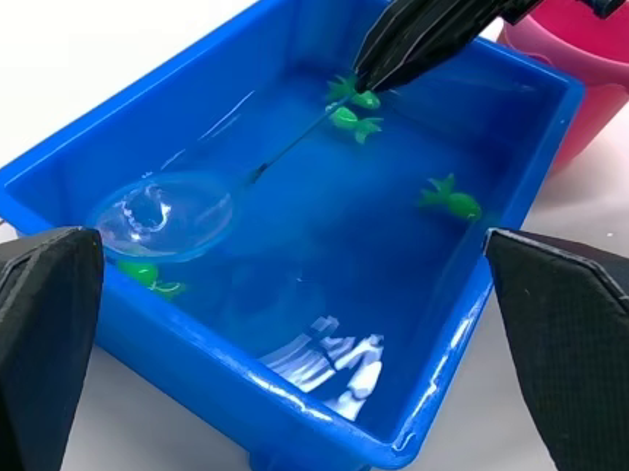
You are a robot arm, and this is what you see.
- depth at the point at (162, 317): 0.197 meters.
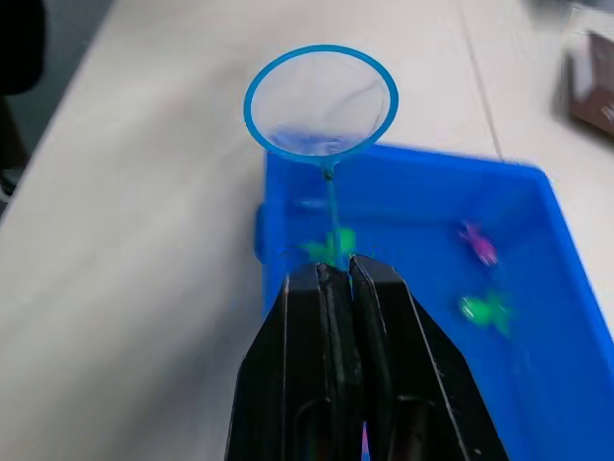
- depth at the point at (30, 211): 0.242 meters.
